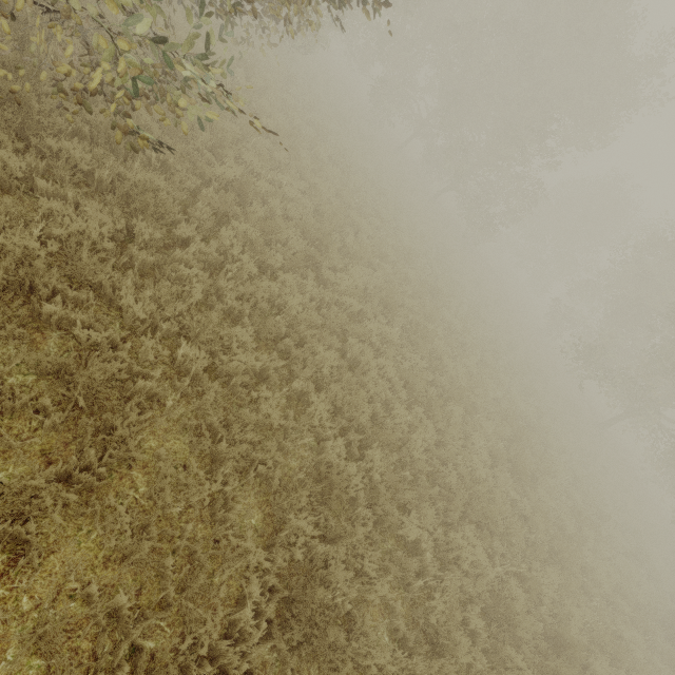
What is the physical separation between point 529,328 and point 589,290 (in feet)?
17.4

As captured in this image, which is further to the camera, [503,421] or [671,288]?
[671,288]

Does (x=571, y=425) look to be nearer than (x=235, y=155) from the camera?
No

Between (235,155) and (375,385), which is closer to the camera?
(375,385)

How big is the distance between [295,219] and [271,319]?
174 inches

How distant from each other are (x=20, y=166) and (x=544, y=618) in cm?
1159

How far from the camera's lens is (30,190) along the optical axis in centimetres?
457

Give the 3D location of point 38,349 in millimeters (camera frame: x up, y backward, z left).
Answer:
(-131, -3635, 3220)

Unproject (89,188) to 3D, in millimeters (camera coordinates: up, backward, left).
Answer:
(2327, -5262, 3872)

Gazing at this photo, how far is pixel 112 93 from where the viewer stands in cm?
443

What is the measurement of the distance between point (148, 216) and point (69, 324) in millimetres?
2099

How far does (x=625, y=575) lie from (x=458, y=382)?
8091 millimetres

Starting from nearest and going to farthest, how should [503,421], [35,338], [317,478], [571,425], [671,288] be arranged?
[35,338] → [317,478] → [503,421] → [571,425] → [671,288]

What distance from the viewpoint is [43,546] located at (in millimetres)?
2879

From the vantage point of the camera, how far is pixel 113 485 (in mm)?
3434

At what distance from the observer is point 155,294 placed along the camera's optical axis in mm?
4832

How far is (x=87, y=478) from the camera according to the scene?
308 cm

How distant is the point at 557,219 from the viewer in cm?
3372

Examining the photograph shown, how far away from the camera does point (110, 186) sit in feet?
17.1

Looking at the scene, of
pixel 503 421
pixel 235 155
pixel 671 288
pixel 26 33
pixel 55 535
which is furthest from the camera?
pixel 671 288

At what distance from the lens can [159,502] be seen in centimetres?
339

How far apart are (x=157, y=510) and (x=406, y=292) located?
990 centimetres

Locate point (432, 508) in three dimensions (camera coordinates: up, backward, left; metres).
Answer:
(-3.16, -6.23, -1.76)
